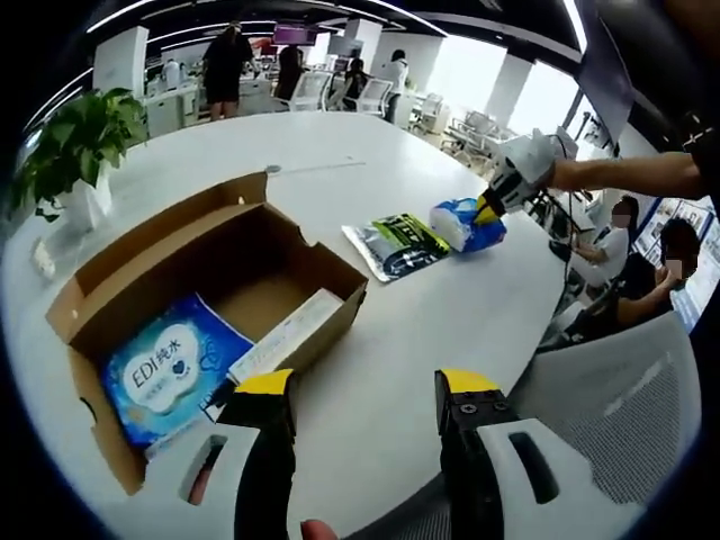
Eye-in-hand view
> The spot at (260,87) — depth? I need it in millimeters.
Close to 2035 mm.
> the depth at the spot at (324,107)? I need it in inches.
90.9 in from the camera.
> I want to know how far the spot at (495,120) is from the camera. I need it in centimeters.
The depth is 353.4 cm.
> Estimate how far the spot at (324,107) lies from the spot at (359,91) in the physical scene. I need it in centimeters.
It comes to 54.0 cm.
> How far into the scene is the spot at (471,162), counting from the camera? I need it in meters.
It's roughly 3.443 m from the lens.
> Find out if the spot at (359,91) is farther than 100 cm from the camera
Yep.
